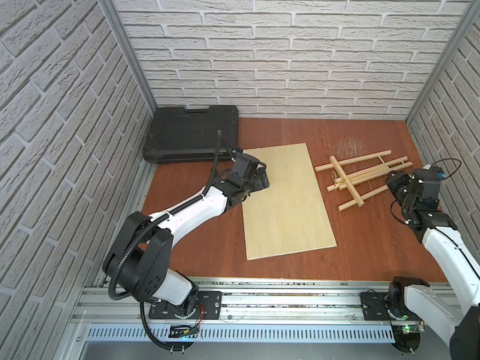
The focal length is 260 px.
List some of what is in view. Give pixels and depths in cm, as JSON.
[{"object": "black plastic tool case", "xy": [177, 135], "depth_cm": 107.3}]
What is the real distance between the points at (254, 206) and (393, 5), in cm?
84.0
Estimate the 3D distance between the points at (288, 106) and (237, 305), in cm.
81.0
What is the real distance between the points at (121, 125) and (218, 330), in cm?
75.0
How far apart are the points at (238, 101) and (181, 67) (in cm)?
27.8
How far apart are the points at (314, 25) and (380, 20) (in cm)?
22.8
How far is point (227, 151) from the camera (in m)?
0.787
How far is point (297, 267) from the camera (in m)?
0.830
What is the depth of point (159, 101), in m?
1.181
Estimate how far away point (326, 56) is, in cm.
101.4
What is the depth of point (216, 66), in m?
1.049
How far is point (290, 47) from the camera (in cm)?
99.0
